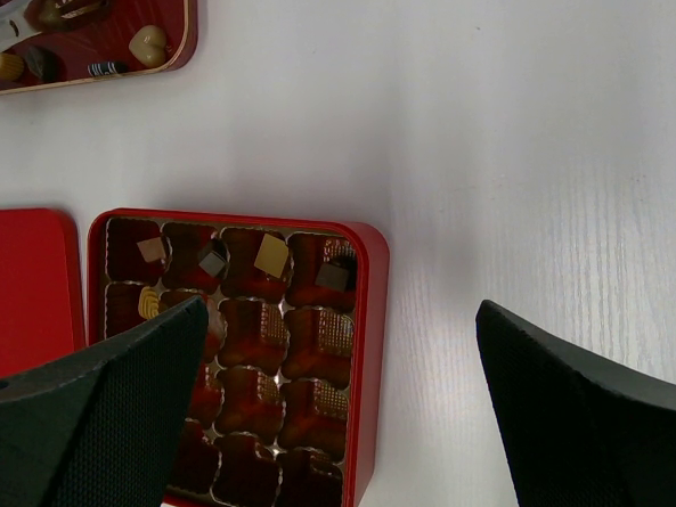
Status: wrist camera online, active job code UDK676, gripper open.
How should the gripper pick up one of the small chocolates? Gently, by its sides, without squeezing hard
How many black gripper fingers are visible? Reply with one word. Two
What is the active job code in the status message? UDK676
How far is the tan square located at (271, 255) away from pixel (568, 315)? 0.180 metres
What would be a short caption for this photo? Gripper over a partly filled chocolate box
